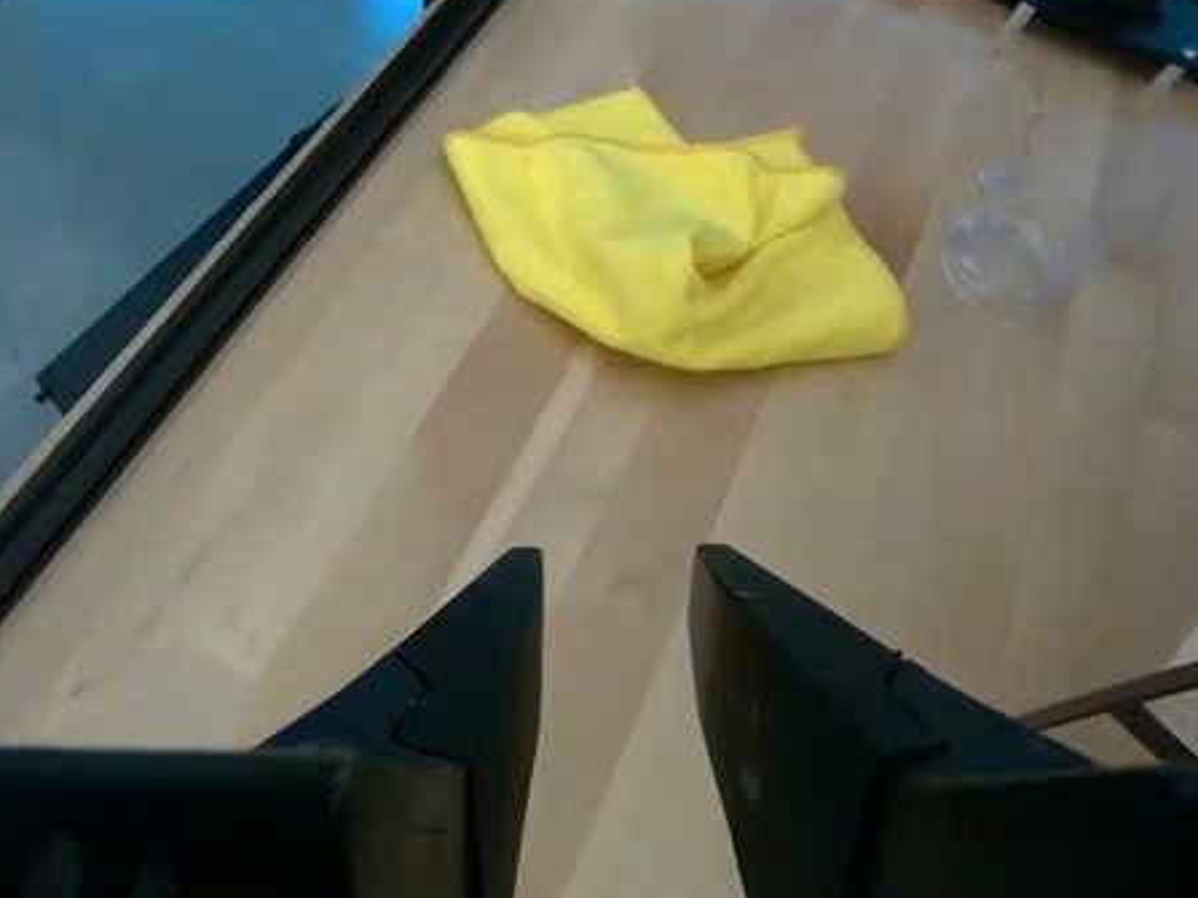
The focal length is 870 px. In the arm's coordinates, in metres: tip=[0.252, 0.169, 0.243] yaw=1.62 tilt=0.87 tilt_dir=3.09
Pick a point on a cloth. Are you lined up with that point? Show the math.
Cloth: pixel (684, 245)
Where the gripper would land if it went straight down: (492, 813)
Offset right in the picture ≈ 0.075 m
Offset up in the picture ≈ 0.232 m
Picture right, in the arm's axes = (cos(yaw), sin(yaw)) = (cos(1.62), sin(1.62)) = (-0.049, 0.999)
Picture up, in the arm's axes = (-sin(yaw), cos(yaw)) = (-0.999, -0.049)
Move = offset right × picture right + offset up × picture up = 0.075 × (-0.049, 0.999) + 0.232 × (-0.999, -0.049) = (-0.235, 0.064) m
Target = tip + move = (0.252, 0.169) + (-0.235, 0.064) = (0.017, 0.233) m
Distance to move = √((-0.235)² + 0.064²) = 0.244 m
Lined up (within 0.02 m)? 0.244 ≥ 0.02, so no
